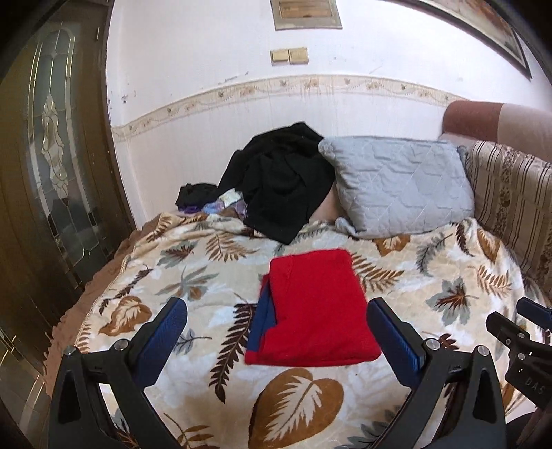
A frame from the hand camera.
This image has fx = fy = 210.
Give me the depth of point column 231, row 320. 38 cm.
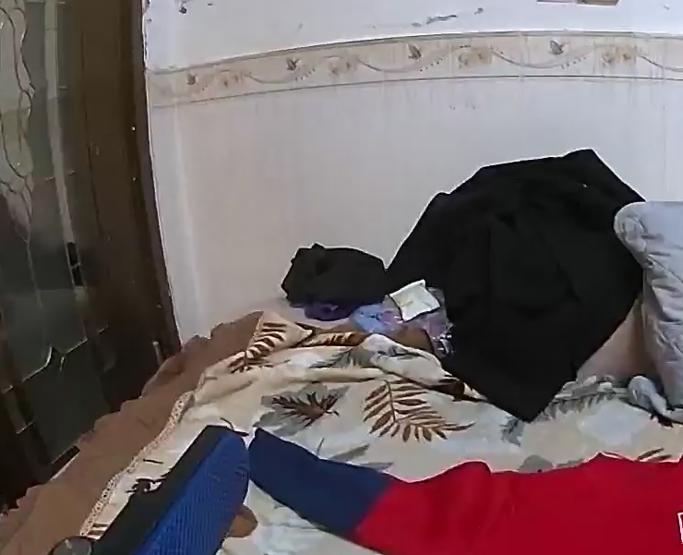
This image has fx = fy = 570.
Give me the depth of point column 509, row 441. 73 cm.
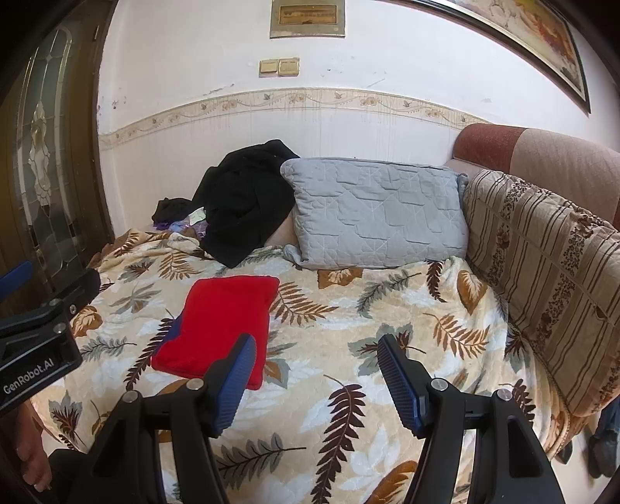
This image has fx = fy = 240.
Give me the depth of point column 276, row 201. 74 cm.
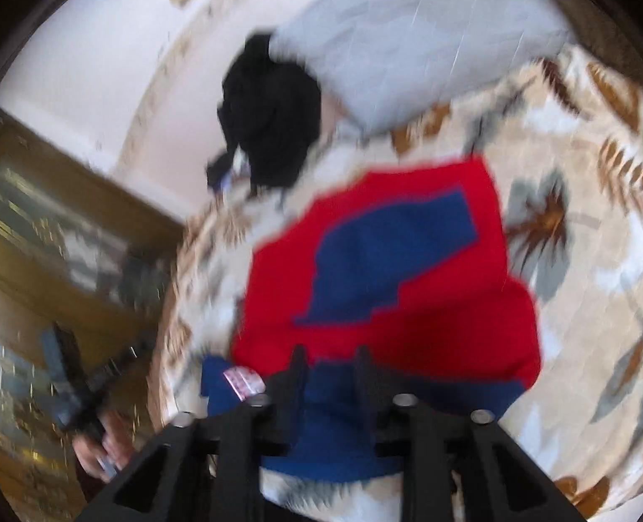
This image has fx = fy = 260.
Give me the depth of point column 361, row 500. 17 cm.
